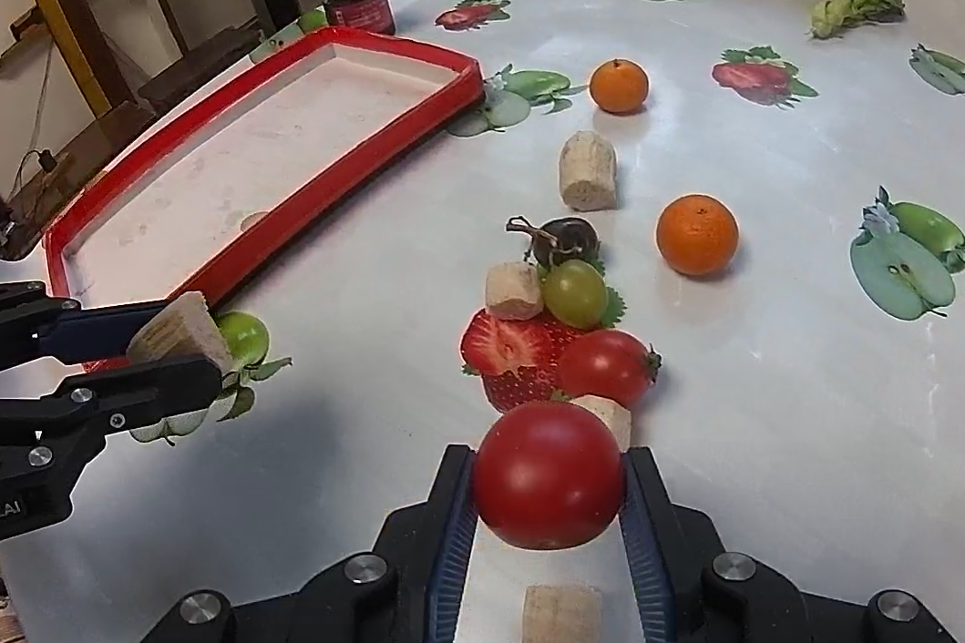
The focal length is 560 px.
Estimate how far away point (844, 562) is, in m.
0.164
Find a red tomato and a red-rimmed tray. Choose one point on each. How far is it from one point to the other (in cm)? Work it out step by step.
Red tomato: at (547, 465), depth ≈ 10.5 cm
Red-rimmed tray: at (339, 104), depth ≈ 37.7 cm
Gap across the image ≈ 24.2 cm
Depth gap = 37.7 − 10.5 = 27.2 cm
Total distance = √(gap across the image² + depth gap²) = √(24.2² + 27.2²) = 36.4 cm
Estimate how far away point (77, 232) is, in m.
0.320
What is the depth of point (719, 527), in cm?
18.0
